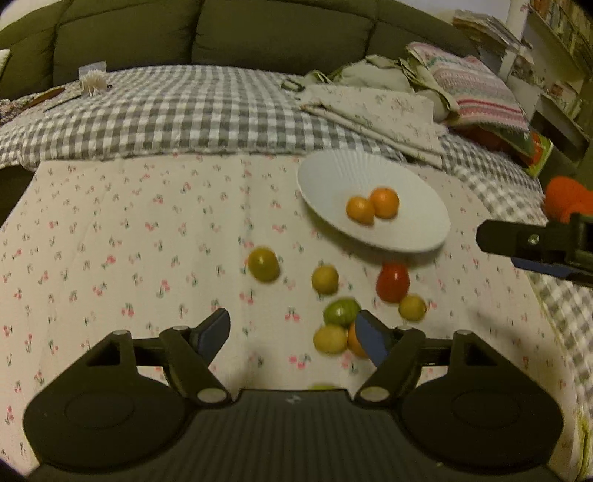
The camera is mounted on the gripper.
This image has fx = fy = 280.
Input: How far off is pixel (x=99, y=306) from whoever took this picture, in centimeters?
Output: 21 cm
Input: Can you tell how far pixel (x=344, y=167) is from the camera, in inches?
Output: 15 in
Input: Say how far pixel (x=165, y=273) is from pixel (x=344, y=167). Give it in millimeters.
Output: 285 mm
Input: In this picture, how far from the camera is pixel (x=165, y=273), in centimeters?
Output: 25 cm
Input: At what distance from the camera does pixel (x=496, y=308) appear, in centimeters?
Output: 27 cm
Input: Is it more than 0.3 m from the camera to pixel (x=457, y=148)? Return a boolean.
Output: true
